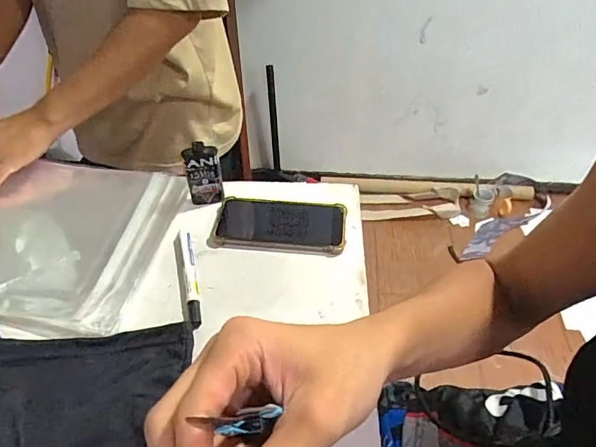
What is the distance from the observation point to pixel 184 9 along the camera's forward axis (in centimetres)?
60.7

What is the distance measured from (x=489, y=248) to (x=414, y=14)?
88.0 centimetres

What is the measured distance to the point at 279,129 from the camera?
5.822 feet

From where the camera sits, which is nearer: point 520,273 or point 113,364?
point 520,273

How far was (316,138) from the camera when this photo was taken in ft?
5.986

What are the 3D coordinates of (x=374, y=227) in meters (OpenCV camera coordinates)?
(0.303, 0.016, 1.795)

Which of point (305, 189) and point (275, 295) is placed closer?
point (275, 295)

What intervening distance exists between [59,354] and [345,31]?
4.311 feet

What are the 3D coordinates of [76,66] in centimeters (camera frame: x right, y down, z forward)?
(-49.7, -35.2, 97.2)

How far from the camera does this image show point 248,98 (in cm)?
157.3

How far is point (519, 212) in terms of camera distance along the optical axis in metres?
1.811

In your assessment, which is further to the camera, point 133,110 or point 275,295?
point 133,110

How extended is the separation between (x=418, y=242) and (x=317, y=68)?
755 millimetres

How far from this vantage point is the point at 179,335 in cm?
45.4

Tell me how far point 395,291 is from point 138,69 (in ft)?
3.933

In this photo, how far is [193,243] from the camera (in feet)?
1.839

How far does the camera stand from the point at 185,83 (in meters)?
0.758

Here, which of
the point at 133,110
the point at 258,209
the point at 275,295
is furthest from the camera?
the point at 133,110

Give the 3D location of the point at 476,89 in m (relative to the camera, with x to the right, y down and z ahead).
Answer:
(0.667, -0.502, 1.702)

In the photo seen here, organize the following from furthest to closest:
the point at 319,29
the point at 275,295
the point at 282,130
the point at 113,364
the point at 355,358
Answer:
the point at 282,130
the point at 319,29
the point at 275,295
the point at 113,364
the point at 355,358

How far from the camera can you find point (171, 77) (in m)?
0.741

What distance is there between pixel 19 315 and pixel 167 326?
0.170m

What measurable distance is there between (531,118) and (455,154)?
30.1 centimetres
